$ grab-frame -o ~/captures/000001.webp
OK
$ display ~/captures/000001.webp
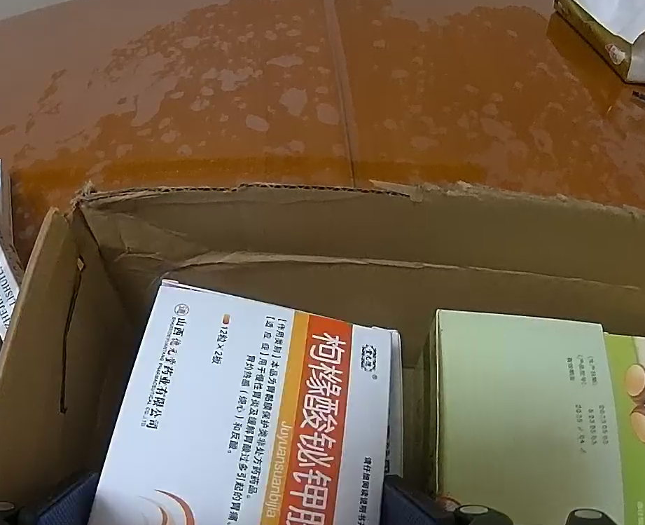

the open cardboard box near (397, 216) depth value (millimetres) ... 160
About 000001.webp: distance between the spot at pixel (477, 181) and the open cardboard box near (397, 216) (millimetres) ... 167
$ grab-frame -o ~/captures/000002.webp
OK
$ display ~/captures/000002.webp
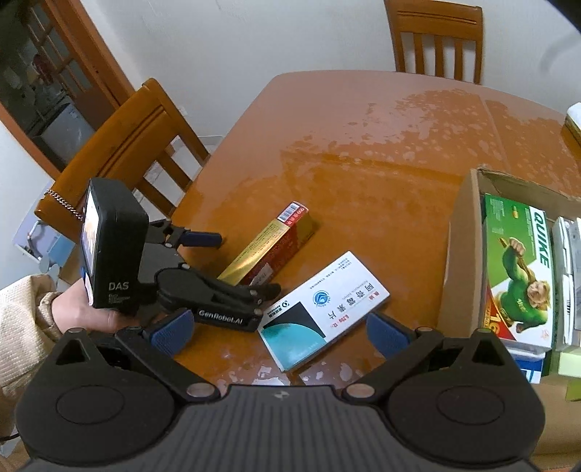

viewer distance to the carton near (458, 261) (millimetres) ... 173
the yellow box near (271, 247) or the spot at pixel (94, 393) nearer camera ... spot at pixel (94, 393)
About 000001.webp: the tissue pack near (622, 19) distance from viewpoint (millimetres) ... 375
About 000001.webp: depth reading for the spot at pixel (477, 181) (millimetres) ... 306
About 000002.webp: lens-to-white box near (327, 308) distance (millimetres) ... 235
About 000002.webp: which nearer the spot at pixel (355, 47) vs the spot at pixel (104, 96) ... spot at pixel (355, 47)
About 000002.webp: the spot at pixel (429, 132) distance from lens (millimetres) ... 349
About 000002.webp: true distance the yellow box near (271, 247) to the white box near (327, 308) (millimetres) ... 81
